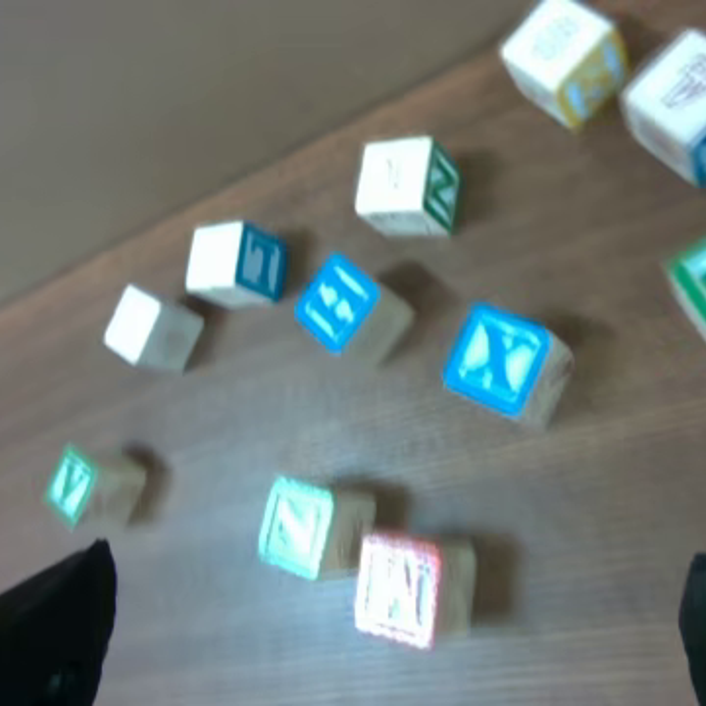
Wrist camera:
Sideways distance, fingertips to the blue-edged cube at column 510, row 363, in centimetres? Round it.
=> Around 4 centimetres right.
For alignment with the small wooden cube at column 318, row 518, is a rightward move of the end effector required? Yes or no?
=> no
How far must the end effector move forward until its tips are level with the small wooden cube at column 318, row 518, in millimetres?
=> I'd say 111 millimetres.
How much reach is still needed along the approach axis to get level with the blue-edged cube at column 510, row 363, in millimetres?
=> About 114 millimetres along the axis.
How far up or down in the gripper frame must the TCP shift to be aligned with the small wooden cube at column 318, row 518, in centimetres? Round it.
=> Shift 8 centimetres down.
